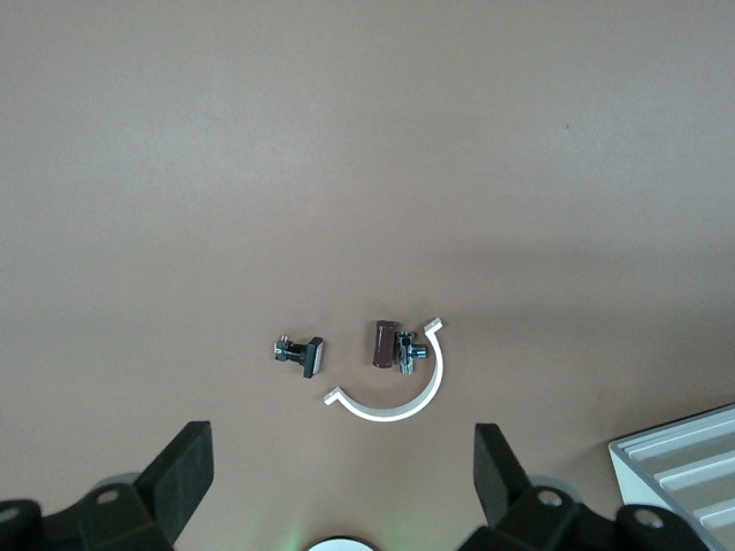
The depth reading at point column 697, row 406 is 66 centimeters.
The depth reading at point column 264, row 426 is 65 centimeters.
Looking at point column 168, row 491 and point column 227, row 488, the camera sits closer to point column 168, row 491.
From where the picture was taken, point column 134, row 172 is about 58 centimeters away.
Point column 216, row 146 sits 58 centimeters from the camera.
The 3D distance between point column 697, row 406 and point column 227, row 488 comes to 72 centimeters.
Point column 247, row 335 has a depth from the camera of 63 centimeters.
